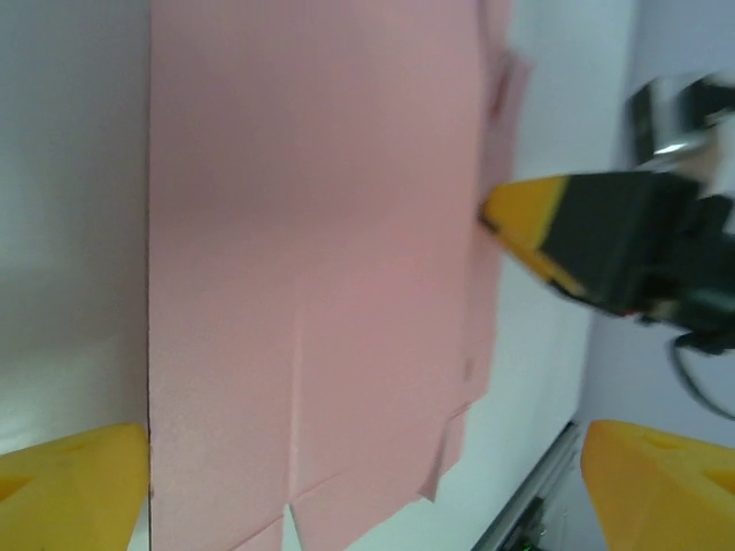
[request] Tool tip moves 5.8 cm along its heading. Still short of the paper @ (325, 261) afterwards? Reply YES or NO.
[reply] YES
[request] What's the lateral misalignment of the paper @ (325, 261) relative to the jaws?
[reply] Left 1.9 cm
